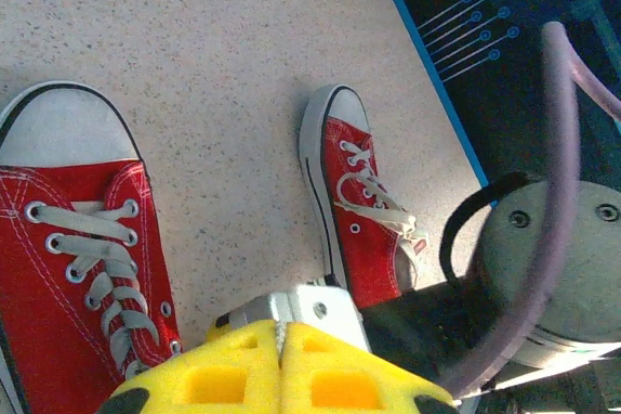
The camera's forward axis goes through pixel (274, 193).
Report x, y, z in meters for the shoe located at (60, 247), relative to the camera, with axes x right, y down, z forward. [-0.097, 0.025, 0.190]
